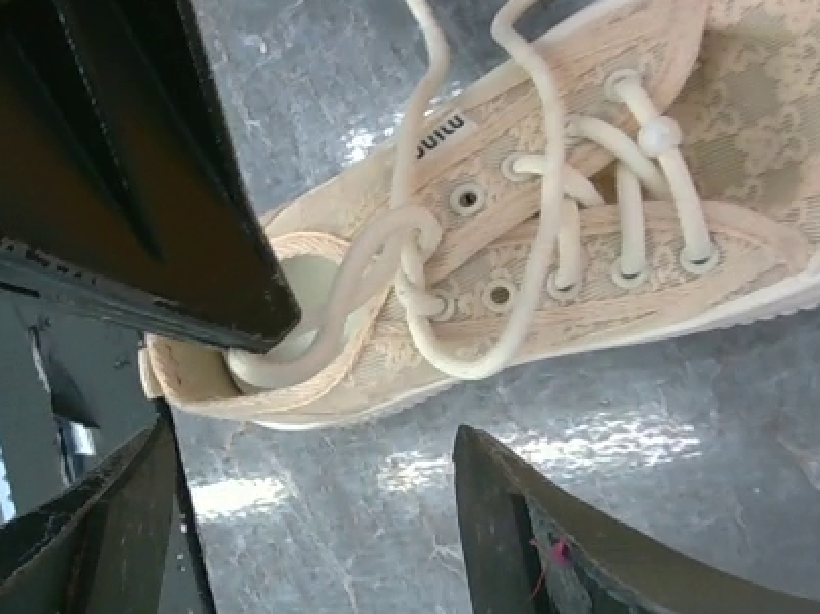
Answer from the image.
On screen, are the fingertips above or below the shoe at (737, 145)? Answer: below
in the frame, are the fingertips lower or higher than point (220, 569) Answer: higher
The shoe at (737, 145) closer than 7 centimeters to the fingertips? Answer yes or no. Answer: no
